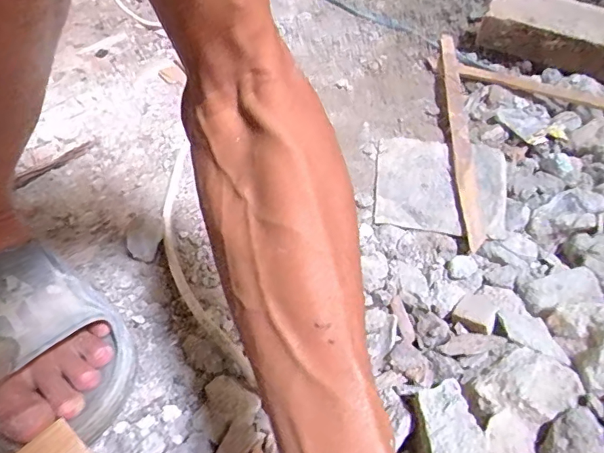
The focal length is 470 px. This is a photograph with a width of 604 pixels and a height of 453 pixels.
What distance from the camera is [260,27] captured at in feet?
0.765

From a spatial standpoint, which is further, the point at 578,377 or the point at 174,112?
the point at 174,112

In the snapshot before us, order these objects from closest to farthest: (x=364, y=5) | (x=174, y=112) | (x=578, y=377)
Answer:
(x=578, y=377) < (x=174, y=112) < (x=364, y=5)

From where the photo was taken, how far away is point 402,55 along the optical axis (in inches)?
30.36

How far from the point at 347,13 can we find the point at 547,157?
1.613 ft

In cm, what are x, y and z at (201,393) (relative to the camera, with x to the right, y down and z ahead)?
(-7.8, 13.0, 36.7)

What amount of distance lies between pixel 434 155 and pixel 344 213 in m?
0.386

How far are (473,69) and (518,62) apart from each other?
8.8 centimetres

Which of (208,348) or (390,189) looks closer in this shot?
(208,348)

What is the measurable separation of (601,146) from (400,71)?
306 mm

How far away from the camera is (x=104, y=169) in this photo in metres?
0.594

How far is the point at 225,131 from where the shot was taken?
24.9 cm

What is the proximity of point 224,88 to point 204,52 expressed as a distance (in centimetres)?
2.0

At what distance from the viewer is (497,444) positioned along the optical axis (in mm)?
330

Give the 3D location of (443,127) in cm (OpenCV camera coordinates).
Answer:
(18.8, -13.2, 62.7)

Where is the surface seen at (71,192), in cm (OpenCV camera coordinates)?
(-27.8, -4.2, 56.8)

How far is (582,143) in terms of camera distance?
60.2cm

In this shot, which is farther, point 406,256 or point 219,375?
point 406,256

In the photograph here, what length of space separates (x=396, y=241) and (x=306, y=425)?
0.319 metres

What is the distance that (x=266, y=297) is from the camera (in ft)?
0.728

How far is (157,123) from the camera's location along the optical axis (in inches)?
26.16

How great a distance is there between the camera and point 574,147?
60.3 cm

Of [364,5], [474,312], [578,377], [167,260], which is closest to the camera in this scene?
[578,377]
